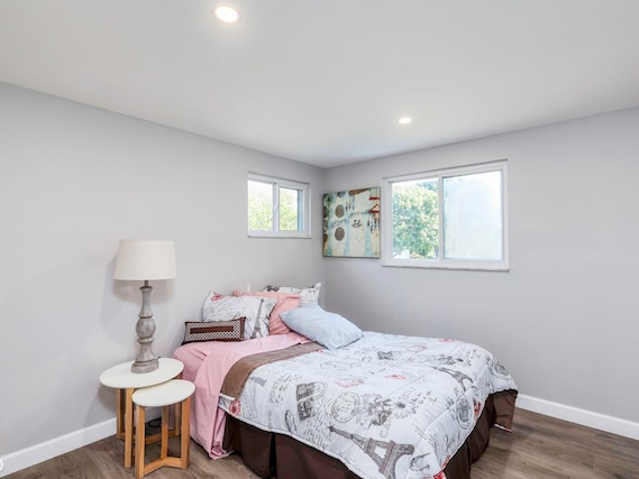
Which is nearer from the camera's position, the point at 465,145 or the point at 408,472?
the point at 408,472

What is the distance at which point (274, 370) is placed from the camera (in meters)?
2.31

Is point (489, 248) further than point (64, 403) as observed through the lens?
Yes

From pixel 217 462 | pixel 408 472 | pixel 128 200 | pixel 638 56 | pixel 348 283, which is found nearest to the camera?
pixel 408 472

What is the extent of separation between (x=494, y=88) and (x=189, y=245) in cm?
268

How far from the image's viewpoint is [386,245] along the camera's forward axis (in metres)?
4.08

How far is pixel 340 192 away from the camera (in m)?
4.45

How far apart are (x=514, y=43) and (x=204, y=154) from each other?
258 cm

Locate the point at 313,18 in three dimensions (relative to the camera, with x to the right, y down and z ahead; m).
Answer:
(-0.03, -1.01, 1.63)

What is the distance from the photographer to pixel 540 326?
3.04 metres

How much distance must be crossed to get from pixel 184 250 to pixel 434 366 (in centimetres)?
223

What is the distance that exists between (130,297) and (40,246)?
702mm

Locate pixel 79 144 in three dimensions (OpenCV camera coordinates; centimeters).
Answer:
(-174, -69, 257)

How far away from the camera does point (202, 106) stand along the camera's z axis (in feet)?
8.62

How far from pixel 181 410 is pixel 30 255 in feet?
4.73

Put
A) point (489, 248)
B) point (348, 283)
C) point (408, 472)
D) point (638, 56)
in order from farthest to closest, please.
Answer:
point (348, 283)
point (489, 248)
point (638, 56)
point (408, 472)

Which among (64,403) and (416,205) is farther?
(416,205)

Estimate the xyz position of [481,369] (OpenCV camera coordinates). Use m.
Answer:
(1.11, 0.89, 2.44)

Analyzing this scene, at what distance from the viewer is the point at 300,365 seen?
239 cm

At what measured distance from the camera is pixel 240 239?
3.64 m

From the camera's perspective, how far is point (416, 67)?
81.9 inches

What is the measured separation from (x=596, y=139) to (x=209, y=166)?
10.8 feet

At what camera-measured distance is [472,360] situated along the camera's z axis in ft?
8.10
